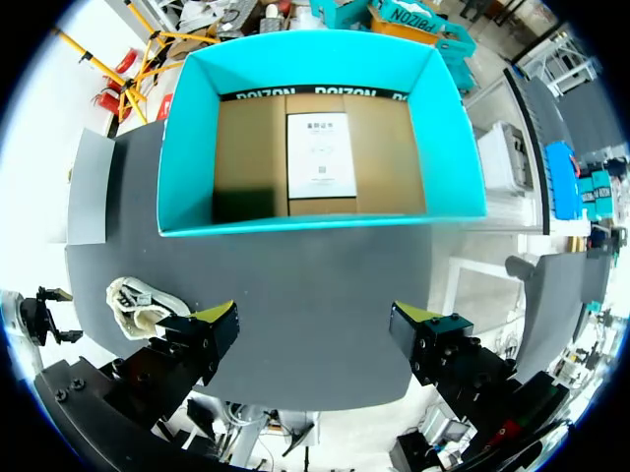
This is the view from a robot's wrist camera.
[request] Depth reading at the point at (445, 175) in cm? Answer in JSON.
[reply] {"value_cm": 27.2}
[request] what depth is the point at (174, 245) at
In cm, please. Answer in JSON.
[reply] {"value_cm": 34.4}
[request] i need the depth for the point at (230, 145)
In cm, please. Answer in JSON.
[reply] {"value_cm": 33.9}
